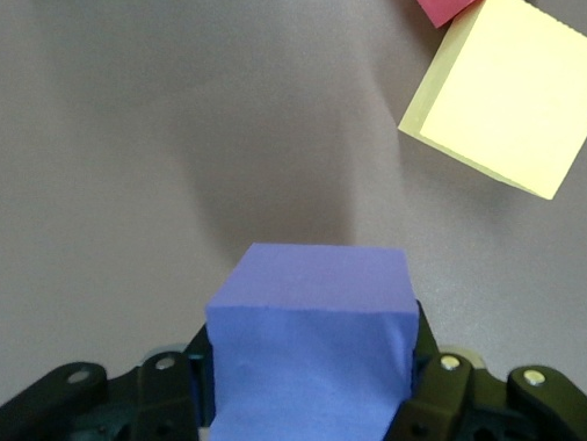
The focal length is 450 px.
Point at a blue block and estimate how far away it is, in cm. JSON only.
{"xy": [314, 324], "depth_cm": 12.0}
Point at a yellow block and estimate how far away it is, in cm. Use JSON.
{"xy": [513, 93], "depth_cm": 17.3}
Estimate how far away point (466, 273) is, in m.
0.242
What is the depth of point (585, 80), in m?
0.173
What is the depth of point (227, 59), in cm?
22.4
